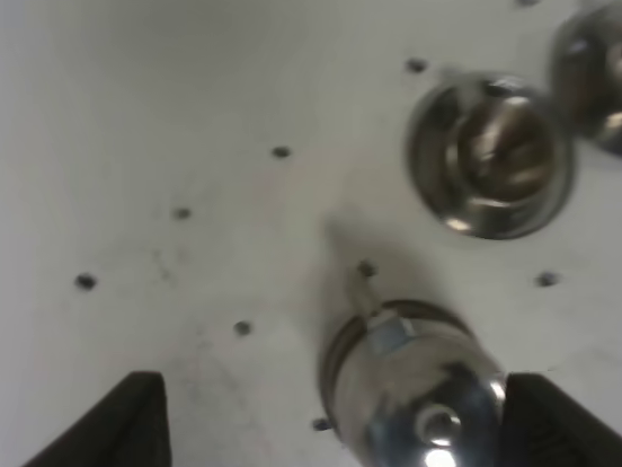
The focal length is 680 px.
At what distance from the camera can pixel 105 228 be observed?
15.35 inches

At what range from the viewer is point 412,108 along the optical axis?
0.395 m

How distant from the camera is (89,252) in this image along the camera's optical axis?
0.389 meters

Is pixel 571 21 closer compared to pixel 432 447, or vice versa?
pixel 432 447

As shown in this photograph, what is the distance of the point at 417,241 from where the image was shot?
15.34 inches

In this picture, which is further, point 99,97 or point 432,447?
point 99,97

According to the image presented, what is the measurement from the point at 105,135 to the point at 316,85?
124 millimetres

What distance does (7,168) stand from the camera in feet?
1.288

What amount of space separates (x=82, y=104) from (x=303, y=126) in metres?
0.127

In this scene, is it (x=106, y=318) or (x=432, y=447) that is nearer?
(x=432, y=447)

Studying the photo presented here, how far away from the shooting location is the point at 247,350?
38.6 cm

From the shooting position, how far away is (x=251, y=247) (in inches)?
15.33

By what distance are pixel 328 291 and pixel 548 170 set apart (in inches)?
5.31

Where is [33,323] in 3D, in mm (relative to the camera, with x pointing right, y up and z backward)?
(-155, -50, -386)

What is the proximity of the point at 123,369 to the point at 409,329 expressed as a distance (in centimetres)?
16.7

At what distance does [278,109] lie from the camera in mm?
395

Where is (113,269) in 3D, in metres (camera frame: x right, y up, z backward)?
(-0.111, -0.020, -0.388)

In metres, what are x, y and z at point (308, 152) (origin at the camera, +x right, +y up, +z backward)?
(-0.002, 0.046, -0.393)

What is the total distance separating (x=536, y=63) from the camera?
1.306 ft

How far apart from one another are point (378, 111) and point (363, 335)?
129mm

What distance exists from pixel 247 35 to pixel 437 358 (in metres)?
0.218
